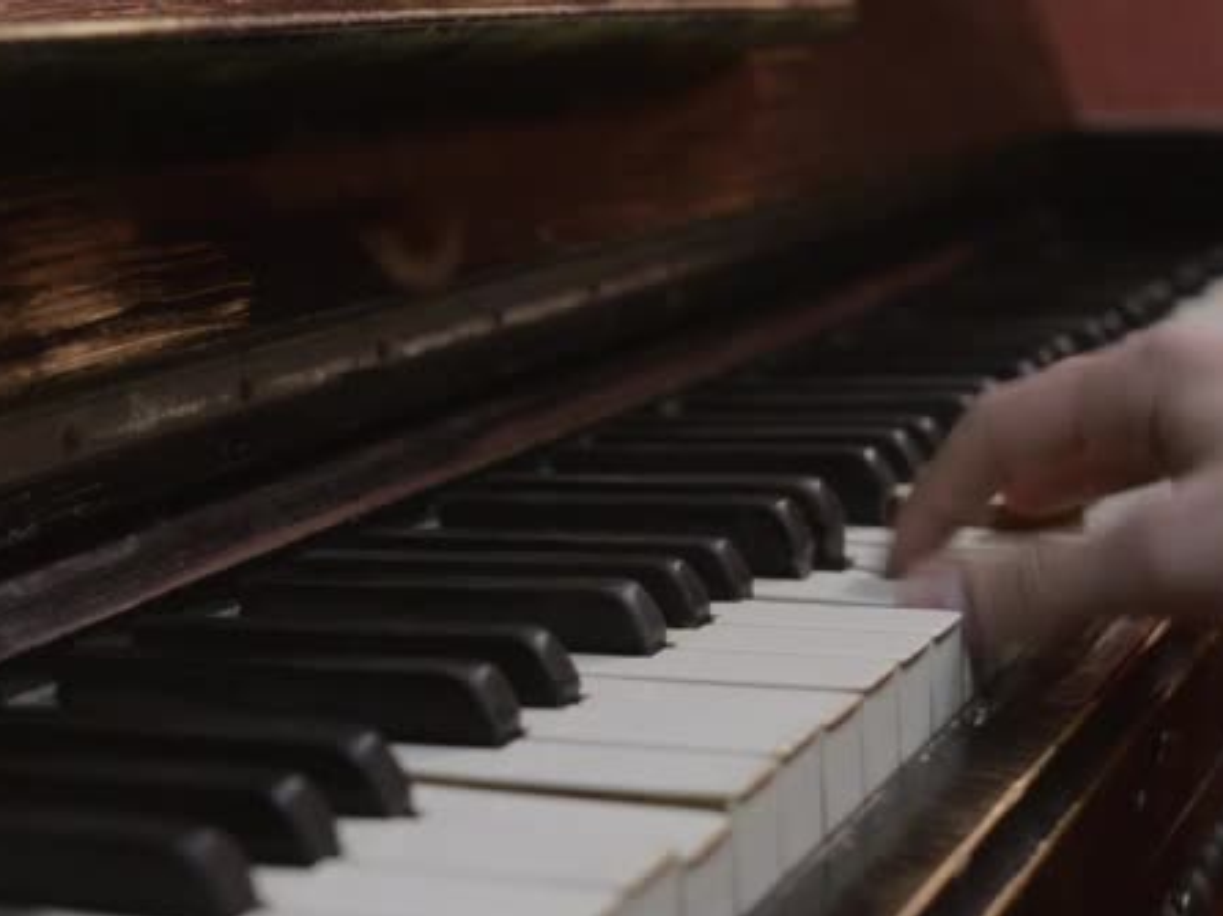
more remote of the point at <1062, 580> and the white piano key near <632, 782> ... The point at <1062, 580>.
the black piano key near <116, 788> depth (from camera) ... 47.9 cm.
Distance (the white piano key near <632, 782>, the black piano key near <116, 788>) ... 7.5 cm.
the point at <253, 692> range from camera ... 53.1 cm.
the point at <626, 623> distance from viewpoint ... 56.8 cm.
